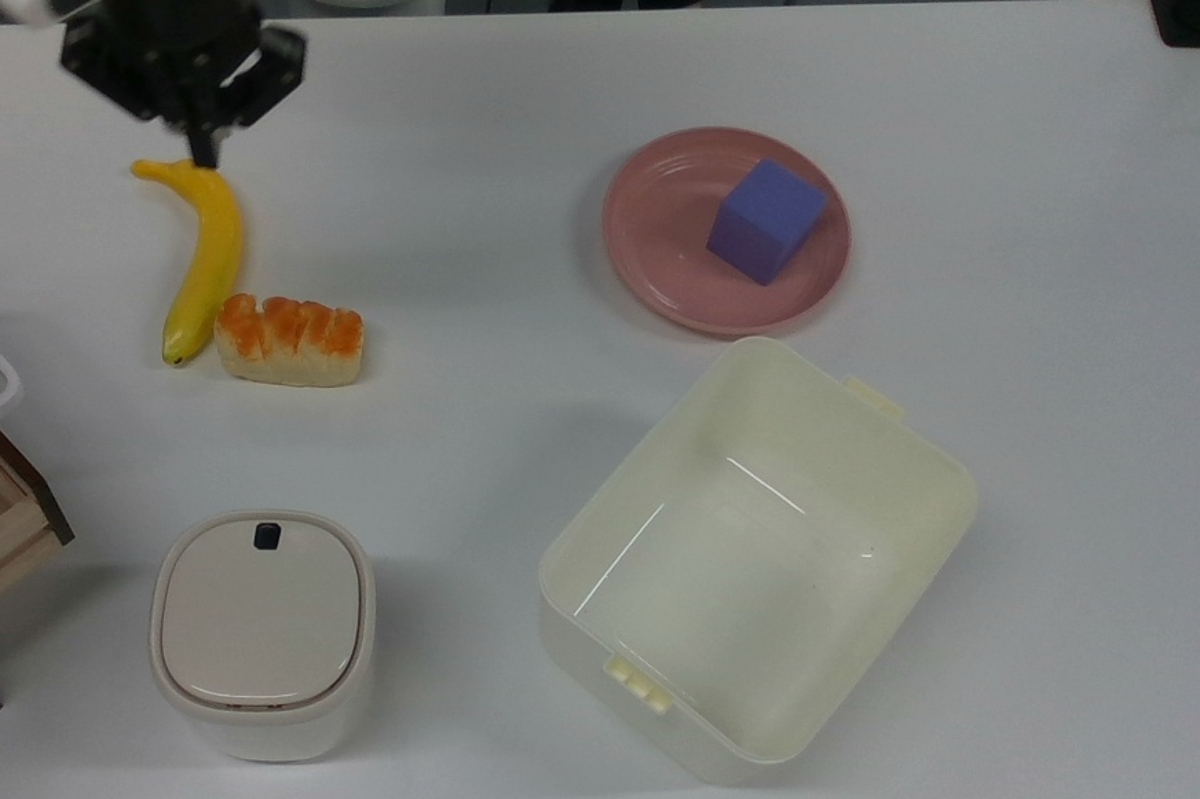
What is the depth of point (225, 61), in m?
0.627
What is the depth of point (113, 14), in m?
0.567
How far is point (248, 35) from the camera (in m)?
0.610
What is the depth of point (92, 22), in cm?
60.9
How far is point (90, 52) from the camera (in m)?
0.633
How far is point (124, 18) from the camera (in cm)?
56.6
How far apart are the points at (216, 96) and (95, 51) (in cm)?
6.4
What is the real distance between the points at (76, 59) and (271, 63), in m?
0.099
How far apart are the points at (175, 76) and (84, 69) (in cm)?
4.6
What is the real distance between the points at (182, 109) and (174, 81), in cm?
2.4
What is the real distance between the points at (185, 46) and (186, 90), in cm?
9.3
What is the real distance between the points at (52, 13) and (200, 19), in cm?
7.9
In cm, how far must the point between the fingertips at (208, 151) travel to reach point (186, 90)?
4.9
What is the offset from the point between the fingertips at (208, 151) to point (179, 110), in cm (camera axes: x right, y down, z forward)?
-0.5, -0.9, -5.3
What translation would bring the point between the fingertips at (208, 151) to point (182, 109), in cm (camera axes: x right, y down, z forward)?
-0.3, -0.9, -5.5
